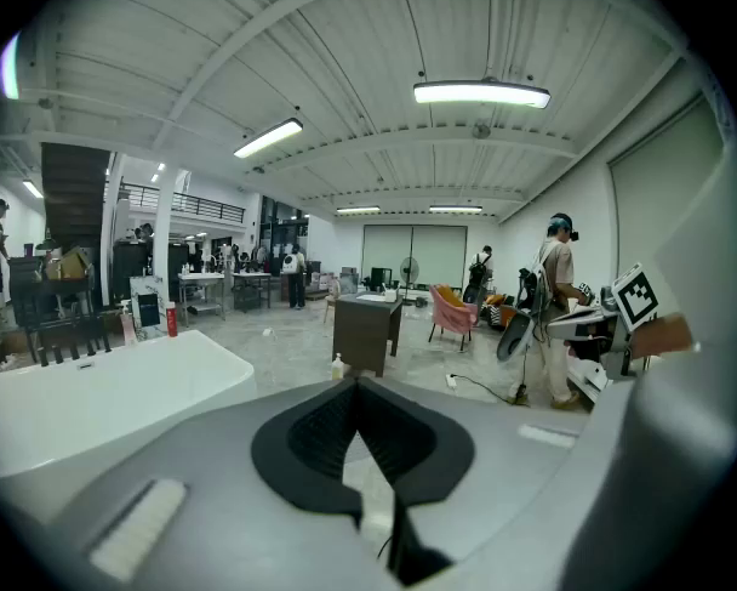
[INFO] the spot at pixel x=474, y=342 distance from lens: 2.75 m
[INFO] farther from camera (the spot at pixel x=370, y=320 vs the spot at pixel x=235, y=328): The spot at pixel x=235, y=328
[INFO] the spot at pixel x=245, y=330 camera range: 2.41 m
[INFO] depth at the spot at pixel x=479, y=346: 2.61 m
[INFO] the spot at pixel x=304, y=361 depth: 1.86 m
